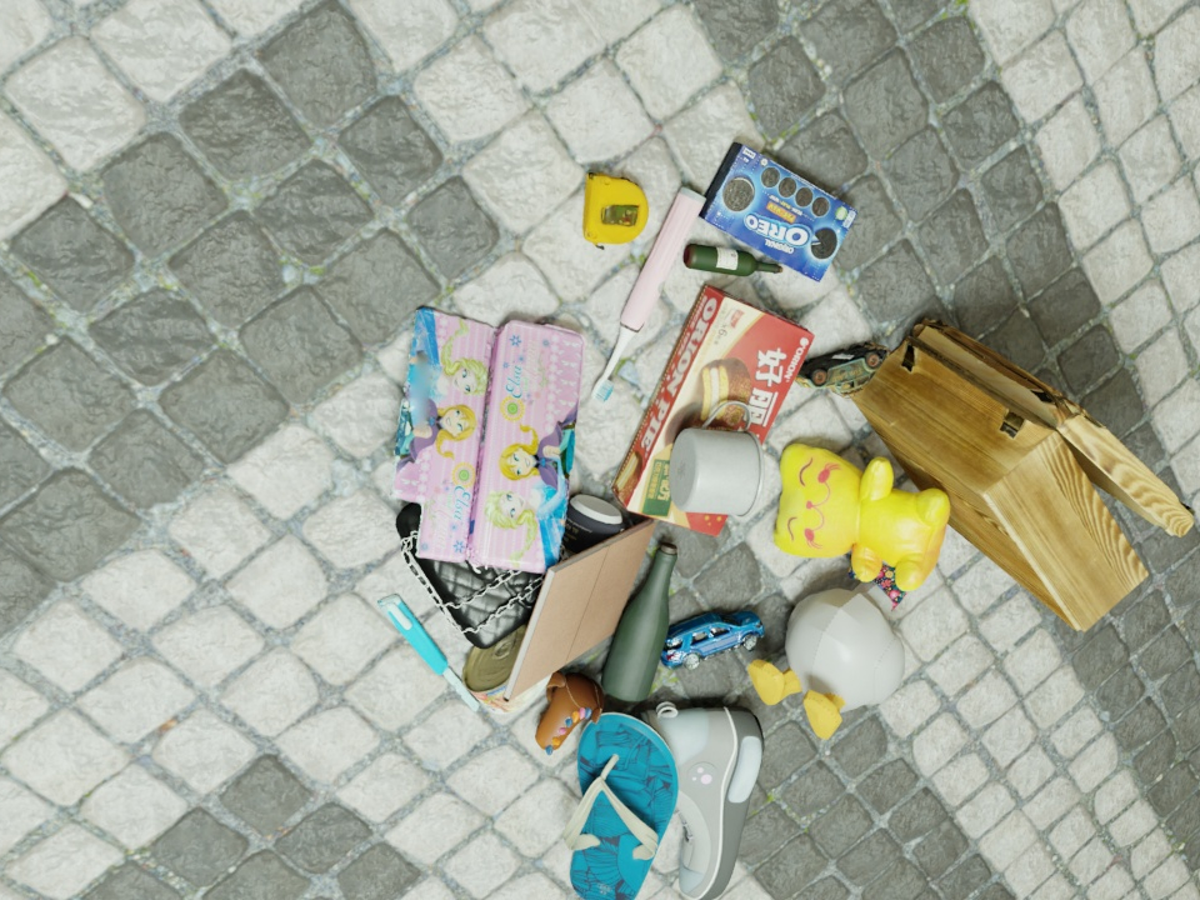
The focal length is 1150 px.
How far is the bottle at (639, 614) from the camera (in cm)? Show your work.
Opposite edges: (666, 542), (620, 702)
True size ≈ 17.9 cm
Size in the image = √((666 - 620)² + (702 - 542)²) = 166 px
Depth = focal length · true size / size in the image = 1150 · 17.9 / 166 = 124.0 cm
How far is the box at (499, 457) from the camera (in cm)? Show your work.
Opposite edges: (509, 320), (477, 566)
True size ≈ 22.5 cm
Size in the image = √((509 - 477)² + (566 - 320)²) = 248 px
Depth = focal length · true size / size in the image = 1150 · 22.5 / 248 = 104.3 cm
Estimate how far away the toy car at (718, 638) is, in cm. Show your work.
Opposite edges: (661, 656), (764, 626)
True size ≈ 11.9 cm
Size in the image = √((764 - 661)² + (656 - 626)²) = 107 px
Depth = focal length · true size / size in the image = 1150 · 11.9 / 107 = 127.9 cm
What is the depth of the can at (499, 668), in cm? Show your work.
Opposite edges: (526, 626), (488, 710)
True size ≈ 9.3 cm
Size in the image = √((526 - 488)² + (710 - 626)²) = 92 px
Depth = focal length · true size / size in the image = 1150 · 9.3 / 92 = 116.2 cm
